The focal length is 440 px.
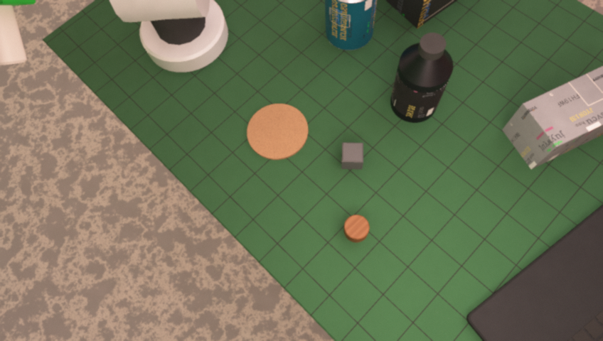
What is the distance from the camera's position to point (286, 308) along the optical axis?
1.273 meters

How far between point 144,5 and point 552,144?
0.539m

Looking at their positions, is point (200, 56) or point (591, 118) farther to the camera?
point (200, 56)

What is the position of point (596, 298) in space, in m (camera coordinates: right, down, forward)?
(0.345, 0.150, 0.515)

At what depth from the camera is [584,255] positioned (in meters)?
0.533

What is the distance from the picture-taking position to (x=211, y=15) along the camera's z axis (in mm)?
679

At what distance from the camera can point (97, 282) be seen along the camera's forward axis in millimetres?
1340

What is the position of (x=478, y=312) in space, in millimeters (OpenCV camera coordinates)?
(209, 168, 518)

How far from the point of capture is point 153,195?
1.432 metres

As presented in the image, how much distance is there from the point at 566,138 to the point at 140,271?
3.942 feet

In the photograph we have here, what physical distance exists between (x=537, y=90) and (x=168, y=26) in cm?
53.7

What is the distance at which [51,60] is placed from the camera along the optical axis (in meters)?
1.661

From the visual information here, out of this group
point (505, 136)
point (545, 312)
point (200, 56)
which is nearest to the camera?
point (545, 312)

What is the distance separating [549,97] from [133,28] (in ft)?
2.062

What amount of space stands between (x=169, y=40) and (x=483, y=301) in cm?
55.9

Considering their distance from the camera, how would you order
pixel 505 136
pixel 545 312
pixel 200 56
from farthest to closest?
1. pixel 200 56
2. pixel 505 136
3. pixel 545 312

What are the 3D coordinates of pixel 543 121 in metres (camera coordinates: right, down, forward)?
(0.294, -0.060, 0.534)

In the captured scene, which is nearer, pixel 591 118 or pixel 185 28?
pixel 591 118

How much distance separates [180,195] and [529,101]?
44.11 inches

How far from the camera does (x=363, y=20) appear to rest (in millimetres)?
618

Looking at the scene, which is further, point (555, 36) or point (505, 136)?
point (555, 36)

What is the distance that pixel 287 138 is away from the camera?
62.8 centimetres

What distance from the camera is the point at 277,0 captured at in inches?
28.57
